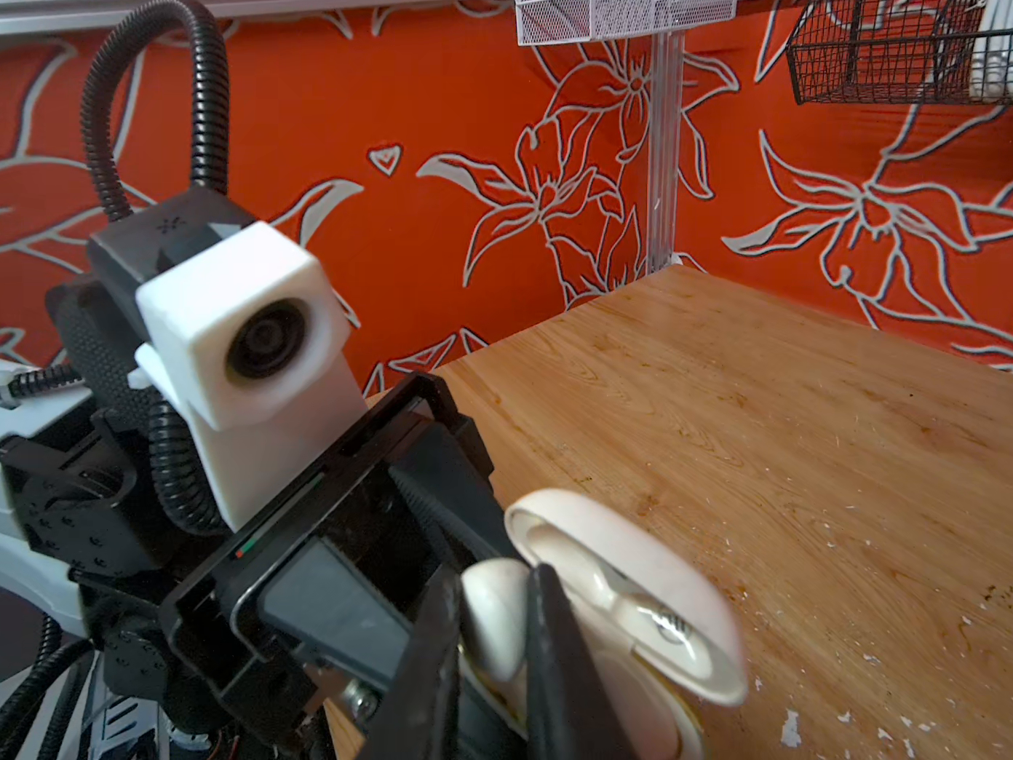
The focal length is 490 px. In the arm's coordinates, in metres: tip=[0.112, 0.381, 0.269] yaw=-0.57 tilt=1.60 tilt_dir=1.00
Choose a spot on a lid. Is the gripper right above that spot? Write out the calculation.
Lid: pixel (645, 592)
Where the gripper would land: (491, 597)
Gap right in the image ≈ 0.029 m
Gap up in the image ≈ -0.001 m
Image right, in the arm's axes = (cos(yaw), sin(yaw)) = (cos(-0.57), sin(-0.57)) = (0.842, -0.540)
Image up, in the arm's axes = (-sin(yaw), cos(yaw)) = (0.540, 0.842)
Move = gap right · image right + gap up · image up = 0.029 · (0.842, -0.540) + (-0.001) · (0.540, 0.842) = (0.024, -0.017) m
Target = tip + move = (0.112, 0.381) + (0.024, -0.017) = (0.136, 0.364) m
Length of the move = √(0.024² + (-0.017)²) = 0.029 m
Lined up (within 0.02 m)? 0.029 ≥ 0.02, so no
